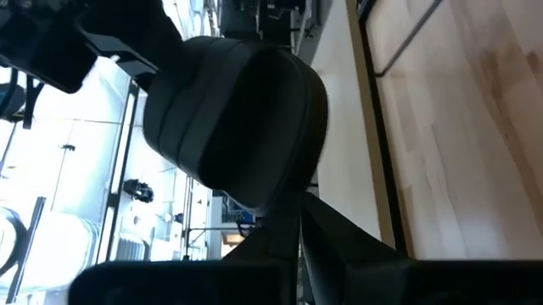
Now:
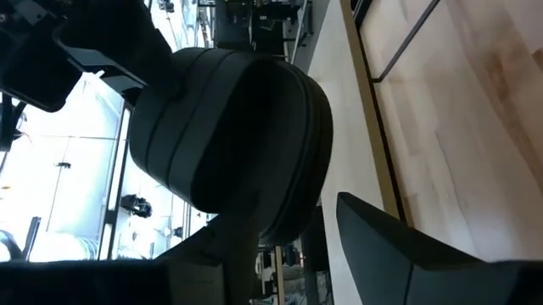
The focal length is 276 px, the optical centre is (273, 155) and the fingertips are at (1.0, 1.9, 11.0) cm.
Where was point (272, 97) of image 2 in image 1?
[273, 88]
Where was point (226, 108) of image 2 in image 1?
[231, 96]
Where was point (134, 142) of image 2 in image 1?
[148, 124]
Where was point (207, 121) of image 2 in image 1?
[213, 108]
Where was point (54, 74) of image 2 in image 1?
[73, 58]
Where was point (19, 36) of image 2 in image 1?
[42, 22]
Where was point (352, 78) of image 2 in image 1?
[352, 72]
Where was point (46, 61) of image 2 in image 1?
[67, 47]
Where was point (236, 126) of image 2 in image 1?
[239, 114]
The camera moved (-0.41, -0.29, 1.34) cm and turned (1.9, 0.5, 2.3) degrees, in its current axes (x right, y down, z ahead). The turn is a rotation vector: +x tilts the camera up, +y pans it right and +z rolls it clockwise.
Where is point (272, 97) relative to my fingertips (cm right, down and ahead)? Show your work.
In image 1: (273, 88)
Lens distortion: small
Corrected for the turn = (273, 88) rotated by (-1.9, -0.5, -2.3) degrees = (268, 98)
Disparity in x = 268 - 272 = -4 px, too small to triangulate
Depth by eye ≈ 15.7 cm
Right of the camera = (x - centre x) * depth / focal length = (272 - 273) * 15.7 / 276 = -0.1 cm
Down from the camera = (y - centre y) * depth / focal length = (97 - 155) * 15.7 / 276 = -3.3 cm
From the fingertips = (right, down, depth) - fingertips = (-0.1, -3.3, 15.7) - (1.0, 1.9, 11.0) = (-1.1, -5.2, 4.7) cm
Would closing now pinch that exact spot? no
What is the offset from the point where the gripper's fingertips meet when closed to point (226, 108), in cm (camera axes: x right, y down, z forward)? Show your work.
In image 1: (231, 96)
Lens distortion: small
Corrected for the turn = (231, 96) rotated by (-1.9, -0.5, -2.3) degrees = (227, 107)
Disparity in x = 227 - 226 = 1 px, too small to triangulate
Depth by eye ≈ 15.2 cm
Right of the camera = (x - centre x) * depth / focal length = (226 - 273) * 15.2 / 276 = -2.6 cm
Down from the camera = (y - centre y) * depth / focal length = (108 - 155) * 15.2 / 276 = -2.6 cm
From the fingertips = (right, down, depth) - fingertips = (-2.6, -2.6, 15.2) - (1.0, 1.9, 11.0) = (-3.6, -4.5, 4.2) cm
Would closing now pinch that exact spot? no
